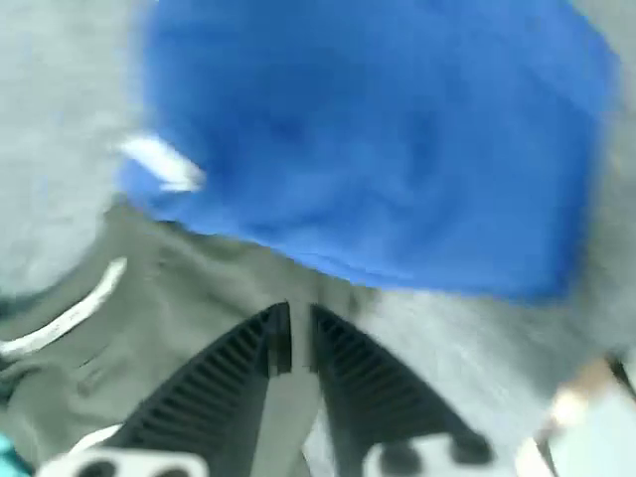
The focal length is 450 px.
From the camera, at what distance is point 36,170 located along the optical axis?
24.2cm

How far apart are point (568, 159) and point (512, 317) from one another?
7.5cm

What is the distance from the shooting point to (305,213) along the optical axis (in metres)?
0.200

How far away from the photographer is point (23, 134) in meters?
0.237

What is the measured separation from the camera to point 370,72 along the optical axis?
0.190 m

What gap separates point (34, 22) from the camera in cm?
21.7

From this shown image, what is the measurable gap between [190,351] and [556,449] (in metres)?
0.184

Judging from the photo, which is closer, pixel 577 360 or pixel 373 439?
pixel 373 439

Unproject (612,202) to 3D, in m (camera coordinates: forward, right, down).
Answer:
(0.190, 0.125, -0.016)

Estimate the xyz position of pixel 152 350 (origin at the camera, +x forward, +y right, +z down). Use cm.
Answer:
(22.8, -8.3, 5.6)

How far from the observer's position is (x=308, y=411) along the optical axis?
8.61 inches

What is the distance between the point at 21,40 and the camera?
0.726 ft

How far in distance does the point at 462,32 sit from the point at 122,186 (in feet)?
0.575

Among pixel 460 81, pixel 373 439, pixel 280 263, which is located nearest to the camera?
pixel 373 439

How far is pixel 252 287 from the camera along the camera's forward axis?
0.219 m

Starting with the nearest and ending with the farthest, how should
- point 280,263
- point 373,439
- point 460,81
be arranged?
point 373,439 < point 460,81 < point 280,263

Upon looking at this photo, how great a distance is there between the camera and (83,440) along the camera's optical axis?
0.238 meters

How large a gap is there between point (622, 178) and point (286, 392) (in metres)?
0.176

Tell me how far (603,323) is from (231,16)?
0.216 metres

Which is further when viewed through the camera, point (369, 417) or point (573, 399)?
point (573, 399)

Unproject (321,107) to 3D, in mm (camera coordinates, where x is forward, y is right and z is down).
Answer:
(198, 3, -58)

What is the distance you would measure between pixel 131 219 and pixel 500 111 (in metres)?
0.184
